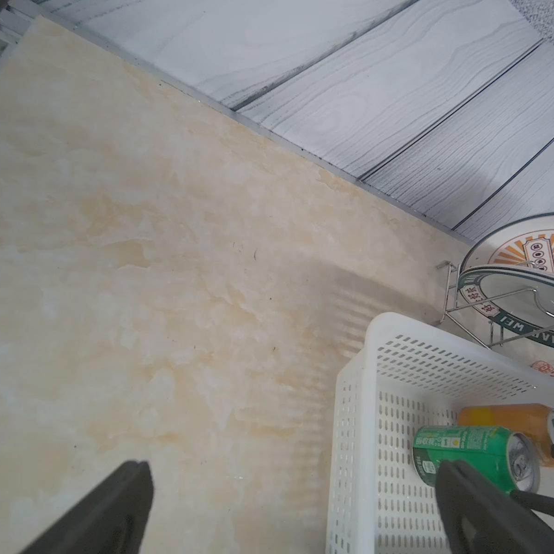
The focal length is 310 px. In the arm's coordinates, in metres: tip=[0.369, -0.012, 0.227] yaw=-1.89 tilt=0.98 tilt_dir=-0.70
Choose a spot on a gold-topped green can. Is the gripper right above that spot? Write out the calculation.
Gold-topped green can: at (500, 453)
Spot straight below the gripper: (166, 446)
Error right in the picture ≈ 0.286 m
Error up in the picture ≈ -0.008 m
Picture right, in the arm's axes = (cos(yaw), sin(yaw)) = (cos(-1.89), sin(-1.89)) = (-0.314, -0.949)
Picture up, in the arm's axes = (-sin(yaw), cos(yaw)) = (0.949, -0.314)
Move = error right × picture right + error up × picture up = 0.286 × (-0.314, -0.949) + (-0.008) × (0.949, -0.314) = (-0.097, -0.269) m
Target = tip + move = (0.369, -0.012) + (-0.097, -0.269) = (0.272, -0.281) m
Length of the move = √((-0.097)² + (-0.269)²) = 0.286 m
Lined up (within 0.02 m)? 0.286 ≥ 0.02, so no
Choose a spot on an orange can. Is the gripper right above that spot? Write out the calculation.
Orange can: at (534, 420)
Spot straight below the gripper: (166, 446)
Error right in the picture ≈ 0.372 m
Error up in the picture ≈ 0.022 m
Picture right, in the arm's axes = (cos(yaw), sin(yaw)) = (cos(-1.89), sin(-1.89)) = (-0.314, -0.949)
Picture up, in the arm's axes = (-sin(yaw), cos(yaw)) = (0.949, -0.314)
Move = error right × picture right + error up × picture up = 0.372 × (-0.314, -0.949) + 0.022 × (0.949, -0.314) = (-0.096, -0.360) m
Target = tip + move = (0.369, -0.012) + (-0.096, -0.360) = (0.273, -0.372) m
Length of the move = √((-0.096)² + (-0.360)²) = 0.373 m
Lined up (within 0.02 m)? 0.373 ≥ 0.02, so no
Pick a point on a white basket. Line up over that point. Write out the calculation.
White basket: at (417, 374)
Spot straight below the gripper: (166, 446)
Error right in the picture ≈ 0.273 m
Error up in the picture ≈ 0.071 m
Picture right, in the arm's axes = (cos(yaw), sin(yaw)) = (cos(-1.89), sin(-1.89)) = (-0.314, -0.949)
Picture up, in the arm's axes = (-sin(yaw), cos(yaw)) = (0.949, -0.314)
Move = error right × picture right + error up × picture up = 0.273 × (-0.314, -0.949) + 0.071 × (0.949, -0.314) = (-0.018, -0.281) m
Target = tip + move = (0.369, -0.012) + (-0.018, -0.281) = (0.351, -0.293) m
Length of the move = √((-0.018)² + (-0.281)²) = 0.282 m
Lined up to begin with (within 0.02 m)? 0.282 ≥ 0.02, so no
